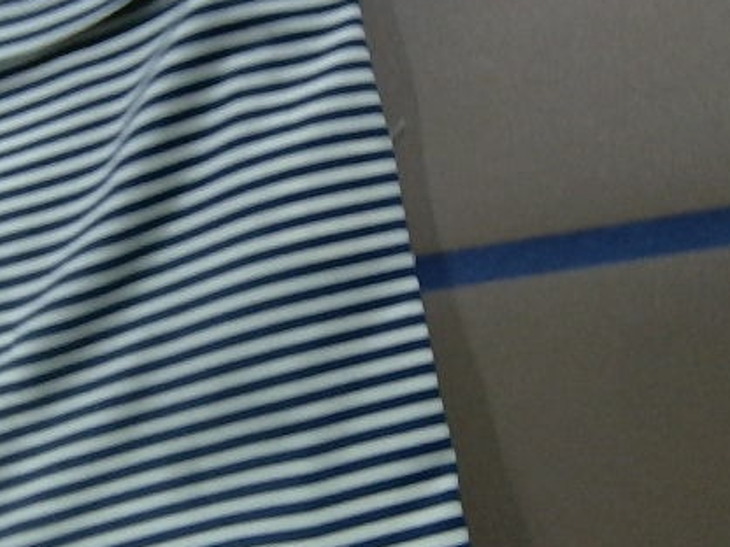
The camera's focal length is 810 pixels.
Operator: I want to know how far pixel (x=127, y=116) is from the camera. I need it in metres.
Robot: 0.23 m
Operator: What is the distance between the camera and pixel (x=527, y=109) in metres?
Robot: 0.22 m
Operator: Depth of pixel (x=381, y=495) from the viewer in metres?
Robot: 0.22 m
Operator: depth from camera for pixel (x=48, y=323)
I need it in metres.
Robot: 0.23 m
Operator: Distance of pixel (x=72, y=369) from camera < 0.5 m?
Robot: yes
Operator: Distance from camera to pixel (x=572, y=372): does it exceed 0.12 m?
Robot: yes
